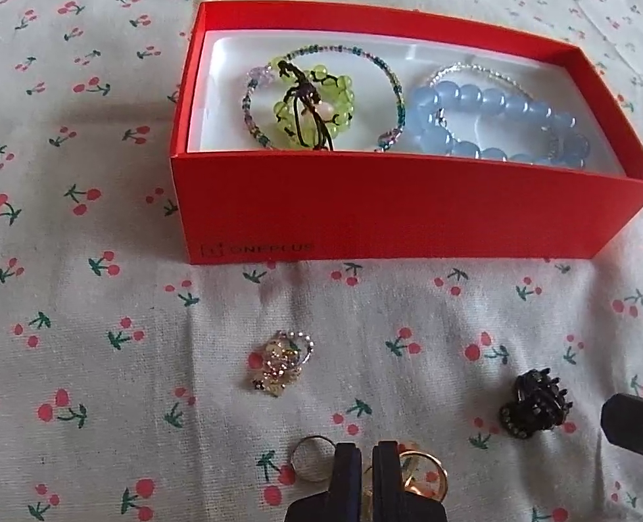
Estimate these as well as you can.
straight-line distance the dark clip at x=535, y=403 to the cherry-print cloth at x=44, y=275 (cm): 18.4
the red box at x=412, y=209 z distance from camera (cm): 15.9
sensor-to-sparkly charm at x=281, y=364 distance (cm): 16.0
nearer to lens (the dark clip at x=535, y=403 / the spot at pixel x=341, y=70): dark clip at x=535, y=403
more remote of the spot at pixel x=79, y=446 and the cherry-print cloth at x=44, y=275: cherry-print cloth at x=44, y=275
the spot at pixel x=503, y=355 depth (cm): 17.1
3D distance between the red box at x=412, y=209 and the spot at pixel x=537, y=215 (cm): 5.0
